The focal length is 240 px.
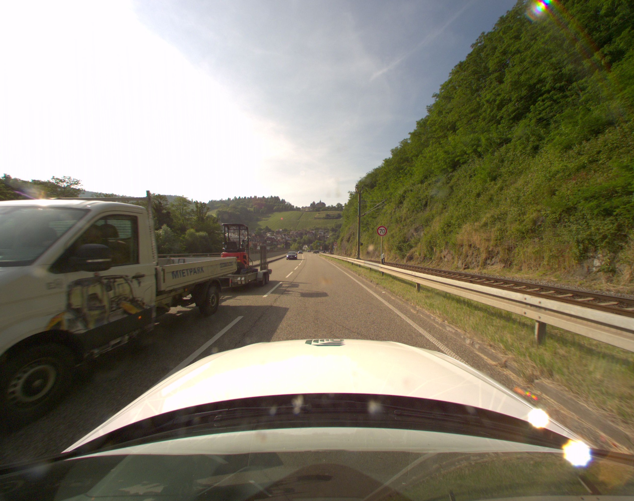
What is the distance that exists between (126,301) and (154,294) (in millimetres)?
579

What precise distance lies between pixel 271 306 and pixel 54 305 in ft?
14.4

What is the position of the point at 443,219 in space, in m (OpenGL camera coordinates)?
(11.84, 2.82, -22.94)

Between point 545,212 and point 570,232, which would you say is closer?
point 570,232

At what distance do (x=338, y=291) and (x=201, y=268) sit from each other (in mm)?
4936

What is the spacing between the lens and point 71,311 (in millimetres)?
2636

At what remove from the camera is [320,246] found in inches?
2918

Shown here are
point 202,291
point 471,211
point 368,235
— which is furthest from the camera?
point 368,235

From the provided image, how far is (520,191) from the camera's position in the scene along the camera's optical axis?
16143mm

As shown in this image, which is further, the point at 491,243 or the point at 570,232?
the point at 491,243

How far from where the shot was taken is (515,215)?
50.6 ft

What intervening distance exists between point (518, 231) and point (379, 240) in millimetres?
30184

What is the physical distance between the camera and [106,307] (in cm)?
293

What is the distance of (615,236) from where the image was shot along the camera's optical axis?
32.1 ft

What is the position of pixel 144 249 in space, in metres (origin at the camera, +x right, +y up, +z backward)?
(-2.58, 0.00, -3.45)

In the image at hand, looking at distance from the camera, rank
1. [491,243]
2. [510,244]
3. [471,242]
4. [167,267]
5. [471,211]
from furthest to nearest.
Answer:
[471,211] → [471,242] → [491,243] → [510,244] → [167,267]

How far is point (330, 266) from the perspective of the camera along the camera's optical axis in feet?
75.0

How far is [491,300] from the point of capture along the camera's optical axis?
4.03 metres

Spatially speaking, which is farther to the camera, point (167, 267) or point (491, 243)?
point (491, 243)

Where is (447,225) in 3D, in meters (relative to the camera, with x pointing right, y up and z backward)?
(12.05, 2.22, -22.60)

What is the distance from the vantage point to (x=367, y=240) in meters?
50.3

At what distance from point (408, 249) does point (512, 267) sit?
16.1 meters

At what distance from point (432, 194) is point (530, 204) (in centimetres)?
1786
